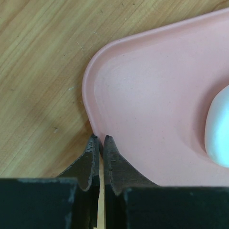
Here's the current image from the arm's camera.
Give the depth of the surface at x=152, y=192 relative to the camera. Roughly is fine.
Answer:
Close to 3 cm.
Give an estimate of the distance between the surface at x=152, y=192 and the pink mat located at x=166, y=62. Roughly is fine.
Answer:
roughly 14 cm
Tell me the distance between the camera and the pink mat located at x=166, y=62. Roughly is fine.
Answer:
Somewhere near 16 cm.
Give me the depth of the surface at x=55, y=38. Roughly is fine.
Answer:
The depth is 14 cm.
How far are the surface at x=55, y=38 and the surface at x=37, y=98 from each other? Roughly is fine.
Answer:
It's about 4 cm.
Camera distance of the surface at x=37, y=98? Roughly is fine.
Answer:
14 cm.
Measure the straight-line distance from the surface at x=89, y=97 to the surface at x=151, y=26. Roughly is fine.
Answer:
roughly 7 cm
